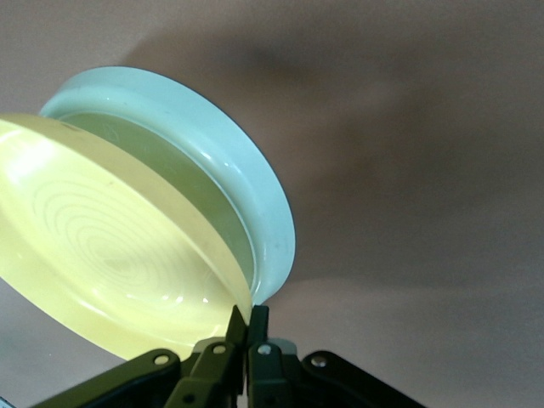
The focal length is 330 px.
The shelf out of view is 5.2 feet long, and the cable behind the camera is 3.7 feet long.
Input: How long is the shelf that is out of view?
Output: The shelf is 5.2 feet long.
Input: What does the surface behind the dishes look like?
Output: It is a plain, smooth greyish-brown surface with a dark shadow across it.
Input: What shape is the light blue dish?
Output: Round and shallow
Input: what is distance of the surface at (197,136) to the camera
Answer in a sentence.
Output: The distance from the camera to the surface at (197,136) comes out to 14.4 centimetres.
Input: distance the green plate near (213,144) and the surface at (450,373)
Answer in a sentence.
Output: The Euclidean distance from the green plate near (213,144) to the surface at (450,373) measures 19.7 centimetres.
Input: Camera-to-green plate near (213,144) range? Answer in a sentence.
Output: Relative to the camera, the green plate near (213,144) sits at a depth of 14.6 centimetres.
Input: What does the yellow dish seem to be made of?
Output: Plastic
